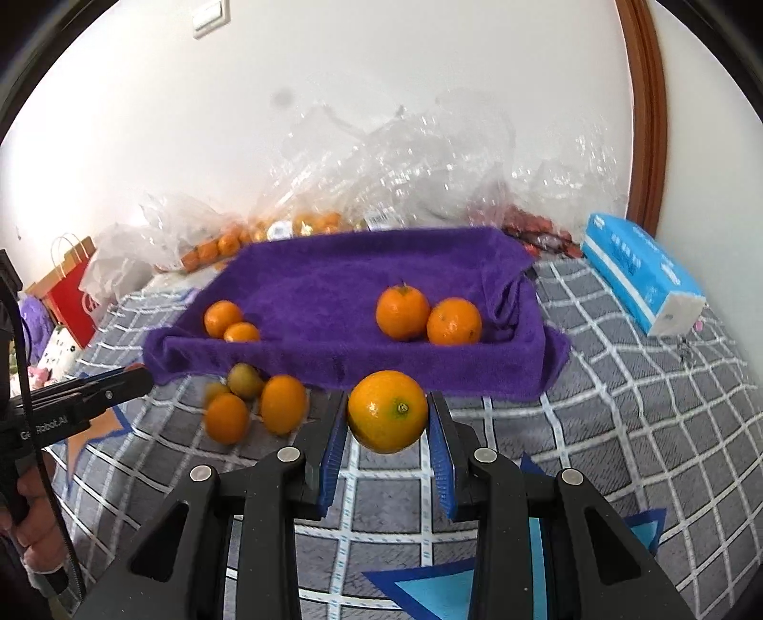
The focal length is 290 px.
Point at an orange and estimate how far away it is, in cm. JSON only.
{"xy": [387, 409], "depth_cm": 9.9}
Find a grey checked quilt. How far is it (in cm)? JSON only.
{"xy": [632, 403], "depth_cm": 14.6}
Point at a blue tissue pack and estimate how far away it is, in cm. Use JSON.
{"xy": [637, 272], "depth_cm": 20.2}
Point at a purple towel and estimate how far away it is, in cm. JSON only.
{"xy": [311, 294], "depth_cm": 30.7}
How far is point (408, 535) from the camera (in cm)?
12.3
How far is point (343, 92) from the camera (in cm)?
36.4
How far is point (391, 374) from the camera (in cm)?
11.0
